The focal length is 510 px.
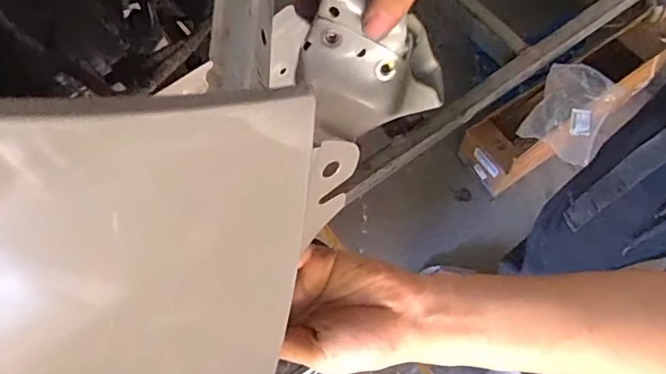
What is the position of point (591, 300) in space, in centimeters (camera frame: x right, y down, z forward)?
(16.9, 7.4, 33.2)

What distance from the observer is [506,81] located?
1.155 meters

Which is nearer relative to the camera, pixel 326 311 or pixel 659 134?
pixel 326 311

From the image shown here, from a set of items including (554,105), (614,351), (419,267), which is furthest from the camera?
(419,267)

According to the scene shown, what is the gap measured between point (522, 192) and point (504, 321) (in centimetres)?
107.5

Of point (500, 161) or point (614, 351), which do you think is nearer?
point (614, 351)

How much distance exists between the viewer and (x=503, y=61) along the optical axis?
1174mm

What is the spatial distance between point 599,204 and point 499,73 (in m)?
0.551

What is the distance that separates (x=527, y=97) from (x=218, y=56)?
110.3 cm

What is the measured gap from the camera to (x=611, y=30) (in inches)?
50.99

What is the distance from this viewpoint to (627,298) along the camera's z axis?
1.087 ft

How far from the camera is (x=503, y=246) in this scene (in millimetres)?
1291

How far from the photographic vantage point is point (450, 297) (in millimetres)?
334

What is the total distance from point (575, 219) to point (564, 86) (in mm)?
544

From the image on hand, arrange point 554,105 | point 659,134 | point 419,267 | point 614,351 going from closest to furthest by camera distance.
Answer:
1. point 614,351
2. point 659,134
3. point 554,105
4. point 419,267

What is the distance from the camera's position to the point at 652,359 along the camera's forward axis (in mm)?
314

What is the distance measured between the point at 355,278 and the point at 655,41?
62.01 inches

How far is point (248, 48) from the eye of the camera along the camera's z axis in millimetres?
337

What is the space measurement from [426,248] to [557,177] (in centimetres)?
40.1

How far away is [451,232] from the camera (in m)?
1.300

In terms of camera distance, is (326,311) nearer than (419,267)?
Yes

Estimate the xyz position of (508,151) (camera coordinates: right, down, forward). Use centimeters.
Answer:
(41.8, -8.5, 121.3)

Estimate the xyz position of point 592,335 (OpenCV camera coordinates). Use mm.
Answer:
(163, 93, 320)
